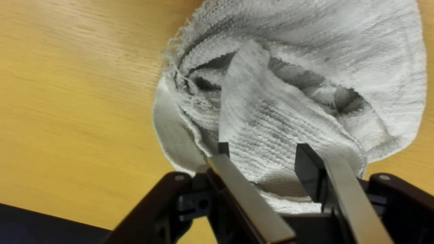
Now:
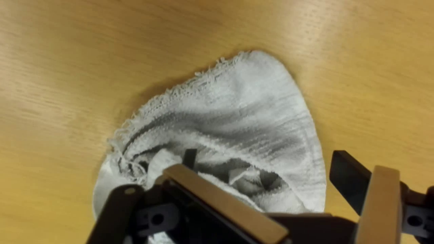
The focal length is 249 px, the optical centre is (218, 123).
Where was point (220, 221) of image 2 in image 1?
on the gripper
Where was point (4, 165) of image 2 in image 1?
[73, 86]
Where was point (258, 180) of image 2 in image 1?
[331, 101]
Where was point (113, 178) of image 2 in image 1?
[170, 96]
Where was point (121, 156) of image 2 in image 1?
[177, 70]
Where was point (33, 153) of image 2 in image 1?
[95, 73]
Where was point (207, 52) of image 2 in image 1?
out of view
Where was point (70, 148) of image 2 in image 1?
[127, 68]
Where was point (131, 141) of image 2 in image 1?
[186, 53]
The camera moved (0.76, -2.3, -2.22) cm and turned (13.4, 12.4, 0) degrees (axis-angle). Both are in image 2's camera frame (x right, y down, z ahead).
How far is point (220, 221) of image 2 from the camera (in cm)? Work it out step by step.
In image 1: it moves with the camera, so can't triangulate
Depth ≈ 8.1 cm
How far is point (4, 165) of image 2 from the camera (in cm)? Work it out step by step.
In image 1: (73, 86)
Lens distortion: small
Without the rotation = (73, 86) rotated by (-13.4, -12.4, 0) degrees = (-9, 143)
Shift in y = 143 - 165 = -22 px
Pixels from centre = 143 - 123 = 20 px
Depth = (focal length × move down - pixels from centre × move ahead) / shift = (249 × (-2.3) - 20 × (-2.22)) / (-22) = (-572.7 - (-44.4)) / (-22) = -528.3 / (-22) = 24.0 cm
